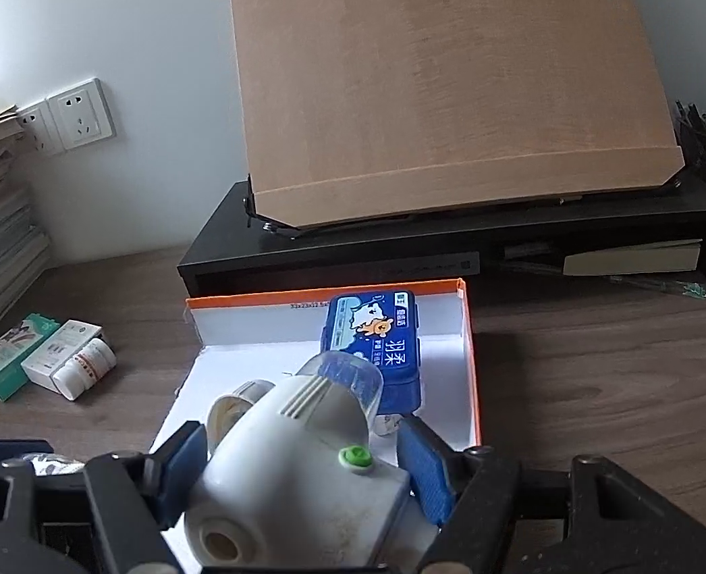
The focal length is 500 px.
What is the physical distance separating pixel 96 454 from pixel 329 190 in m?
0.28

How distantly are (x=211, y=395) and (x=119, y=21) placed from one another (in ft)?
1.53

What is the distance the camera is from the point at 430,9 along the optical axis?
403mm

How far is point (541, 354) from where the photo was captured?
0.36 m

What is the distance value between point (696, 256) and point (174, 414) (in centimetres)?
48.4

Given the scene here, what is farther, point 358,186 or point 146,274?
point 146,274

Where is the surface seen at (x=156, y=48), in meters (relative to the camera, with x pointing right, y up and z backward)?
(-0.227, 0.290, -0.524)

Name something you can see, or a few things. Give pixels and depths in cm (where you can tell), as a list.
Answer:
- green button [356,456]: 11.4 cm
- tilted wooden board [439,80]: 40.7 cm
- black riser [458,240]: 38.5 cm
- clear bottle [354,376]

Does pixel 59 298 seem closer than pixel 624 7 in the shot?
No

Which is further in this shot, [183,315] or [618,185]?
[183,315]

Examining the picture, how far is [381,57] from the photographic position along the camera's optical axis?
1.350 feet

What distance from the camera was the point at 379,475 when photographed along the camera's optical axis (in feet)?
0.37

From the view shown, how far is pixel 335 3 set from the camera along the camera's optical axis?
0.41 meters

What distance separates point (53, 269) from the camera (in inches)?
26.81

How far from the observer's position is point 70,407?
393 millimetres

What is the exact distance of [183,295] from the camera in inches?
20.85

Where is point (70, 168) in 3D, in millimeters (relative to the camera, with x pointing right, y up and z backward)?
(-388, 170, -608)

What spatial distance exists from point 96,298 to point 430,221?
0.42 m
